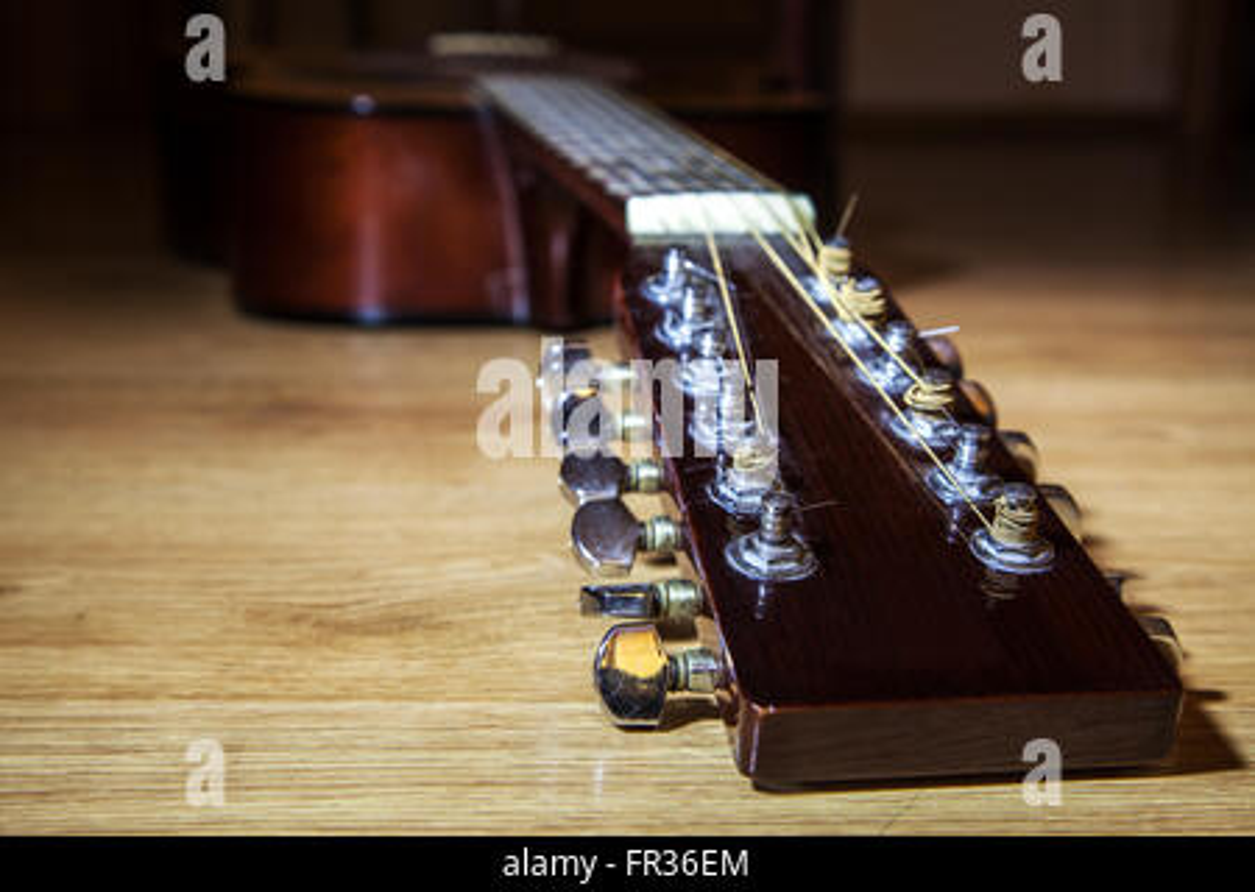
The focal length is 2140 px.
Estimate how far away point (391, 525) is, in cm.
69.0
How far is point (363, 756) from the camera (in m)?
0.53
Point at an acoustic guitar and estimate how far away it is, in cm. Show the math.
Pixel: (810, 491)
Edges: (486, 79), (1066, 770)
Span in pixels = sqrt((1066 - 486)**2 + (770 - 79)**2) = 902 px
True span ~ 21.4 cm
Distance from the camera = focal length * true span / span in pixels = 2140 * 21.4 / 902 = 50.8 cm
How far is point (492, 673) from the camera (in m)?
0.58
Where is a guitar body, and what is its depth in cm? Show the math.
Pixel: (436, 196)
Edges: (235, 202), (821, 185)
Span in pixels = sqrt((821 - 235)**2 + (202 - 185)**2) = 586 px
True span ~ 25.9 cm
Distance from the camera = focal length * true span / span in pixels = 2140 * 25.9 / 586 = 94.6 cm
